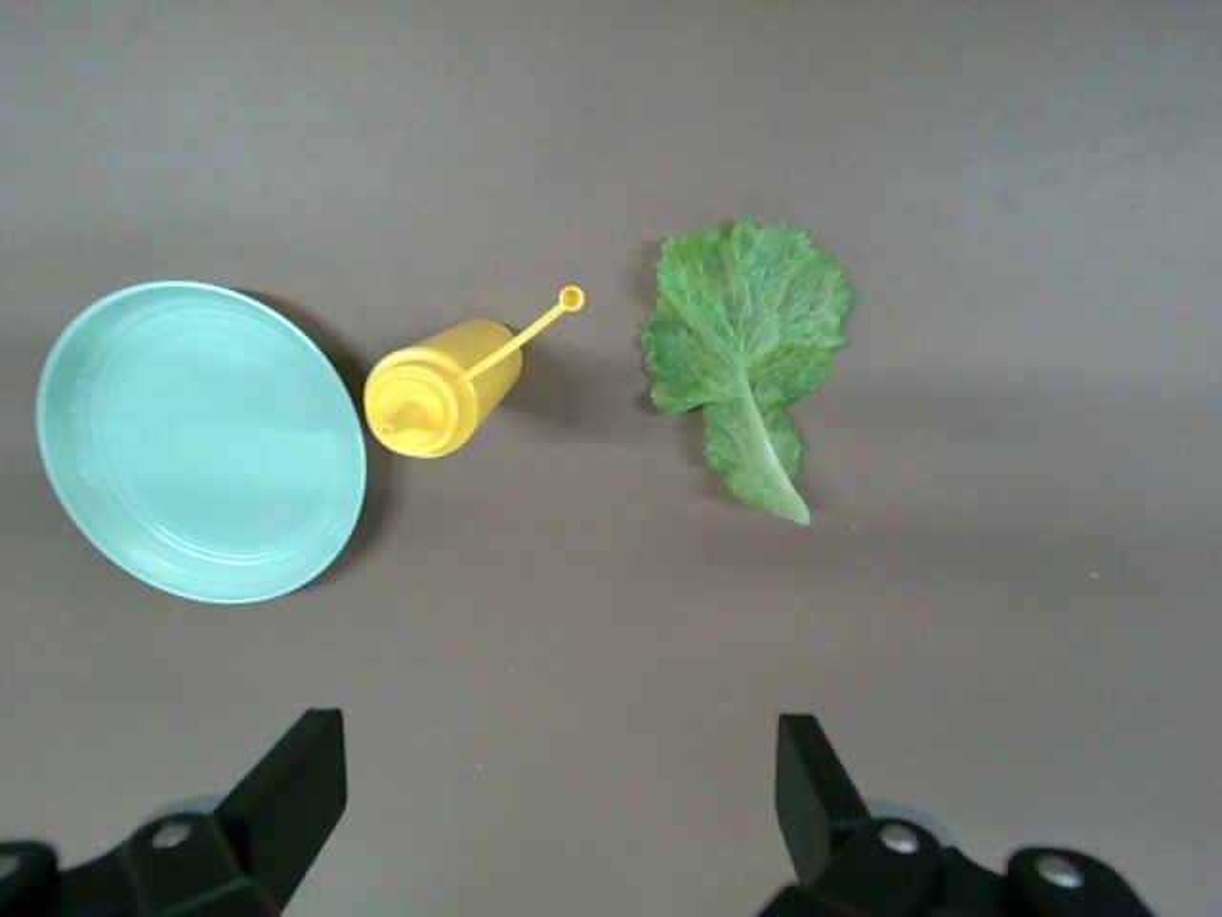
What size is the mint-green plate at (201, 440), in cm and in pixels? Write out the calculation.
Real span ≈ 20.1 cm
Opposite edges: (77, 317), (326, 566)
Span in the image = sqrt((326 - 77)^2 + (566 - 317)^2) = 352 px
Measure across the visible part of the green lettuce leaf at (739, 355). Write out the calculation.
Real span ≈ 13.7 cm
Opposite edges: (717, 468), (766, 226)
Span in the image = sqrt((766 - 717)^2 + (468 - 226)^2) = 247 px
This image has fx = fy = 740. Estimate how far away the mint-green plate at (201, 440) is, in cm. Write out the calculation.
Depth = focal length * real span / span in the image = 740 * 20.1 / 352 = 42.3 cm
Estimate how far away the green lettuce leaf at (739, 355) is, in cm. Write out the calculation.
Depth = focal length * real span / span in the image = 740 * 13.7 / 247 = 41.0 cm
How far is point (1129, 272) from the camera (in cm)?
40.7
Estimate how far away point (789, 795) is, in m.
0.137
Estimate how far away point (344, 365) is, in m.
0.444
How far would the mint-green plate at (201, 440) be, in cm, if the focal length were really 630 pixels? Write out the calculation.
Depth = focal length * real span / span in the image = 630 * 20.1 / 352 = 36.0 cm
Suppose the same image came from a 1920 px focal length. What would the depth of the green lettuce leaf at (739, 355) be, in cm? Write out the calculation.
Depth = focal length * real span / span in the image = 1920 * 13.7 / 247 = 106.5 cm
